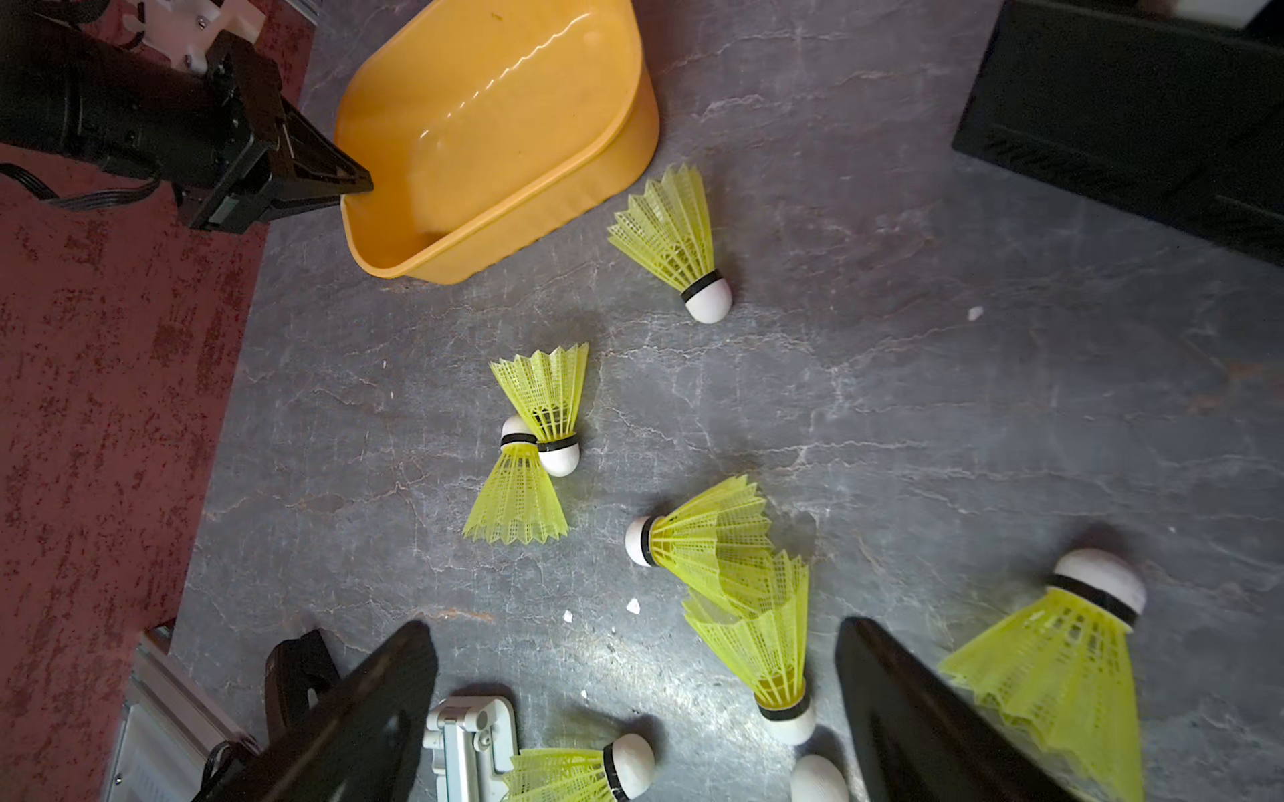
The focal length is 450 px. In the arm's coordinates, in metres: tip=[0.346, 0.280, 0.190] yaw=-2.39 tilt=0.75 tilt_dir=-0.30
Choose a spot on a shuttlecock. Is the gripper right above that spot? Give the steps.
Shuttlecock: at (662, 235)
Where the gripper would land: (767, 544)
Gap right in the image ≈ -0.048 m
Gap up in the image ≈ 0.165 m
Image right, in the arm's axes = (cos(yaw), sin(yaw)) = (cos(-2.39), sin(-2.39)) = (-0.731, -0.683)
Image up, in the arm's axes = (-sin(yaw), cos(yaw)) = (0.683, -0.731)
Move = gap right × image right + gap up × image up = -0.048 × (-0.731, -0.683) + 0.165 × (0.683, -0.731) = (0.148, -0.088) m
Goal = tip + move = (0.346, 0.280) + (0.148, -0.088) = (0.494, 0.192) m
Length of the move = √(0.148² + (-0.088)²) = 0.172 m
Lined up (within 0.02 m)? 0.172 ≥ 0.02, so no
